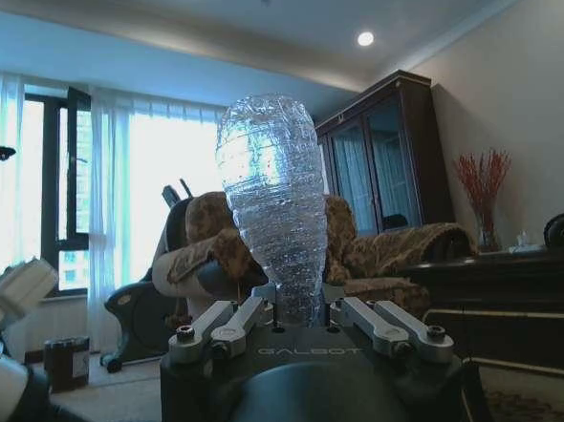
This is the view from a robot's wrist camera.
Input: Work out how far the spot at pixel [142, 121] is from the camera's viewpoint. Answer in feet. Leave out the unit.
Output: 11.9
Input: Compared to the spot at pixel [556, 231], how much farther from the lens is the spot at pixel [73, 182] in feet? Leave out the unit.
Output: 5.2
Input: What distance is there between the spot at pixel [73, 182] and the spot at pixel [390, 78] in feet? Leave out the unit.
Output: 9.5
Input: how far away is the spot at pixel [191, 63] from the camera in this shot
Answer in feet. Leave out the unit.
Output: 10.4
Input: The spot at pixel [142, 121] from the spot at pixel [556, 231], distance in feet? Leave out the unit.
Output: 11.1
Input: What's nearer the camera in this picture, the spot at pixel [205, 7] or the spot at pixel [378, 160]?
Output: spot at pixel [205, 7]
